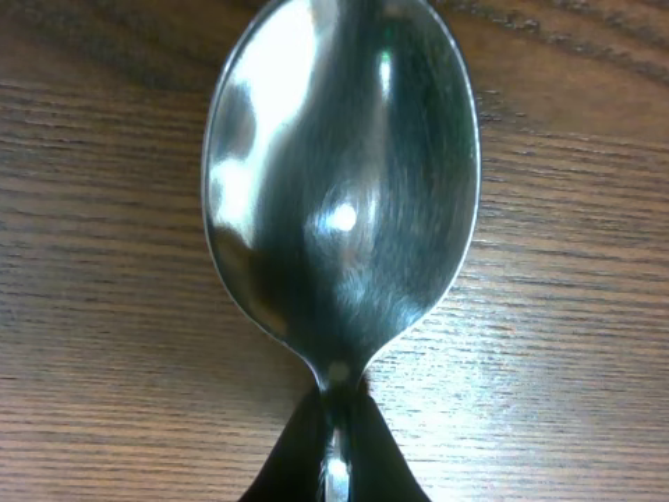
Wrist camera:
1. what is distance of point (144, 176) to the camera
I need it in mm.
Roughly 75 mm.
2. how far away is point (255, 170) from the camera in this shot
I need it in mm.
Point (255, 170) sits about 74 mm away.
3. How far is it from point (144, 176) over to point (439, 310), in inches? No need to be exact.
Approximately 2 in.
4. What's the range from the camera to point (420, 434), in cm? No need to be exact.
I'd say 10 cm.
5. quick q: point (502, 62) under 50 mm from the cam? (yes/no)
No.
